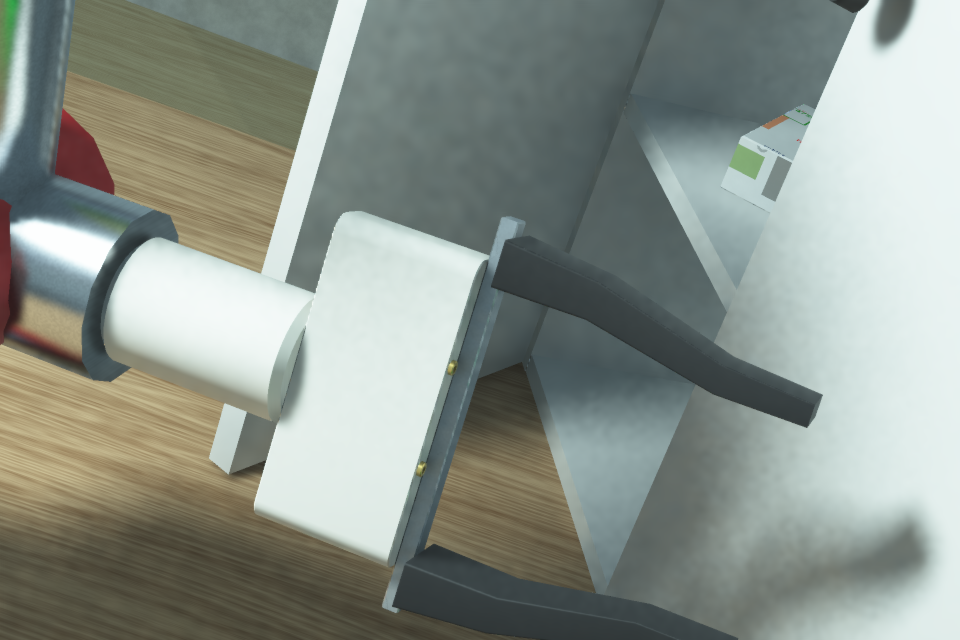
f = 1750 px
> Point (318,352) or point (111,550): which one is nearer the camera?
Point (318,352)
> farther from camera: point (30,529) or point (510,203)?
Point (510,203)
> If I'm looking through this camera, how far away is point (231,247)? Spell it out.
Forty inches
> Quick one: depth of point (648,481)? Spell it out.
Thirty-six inches
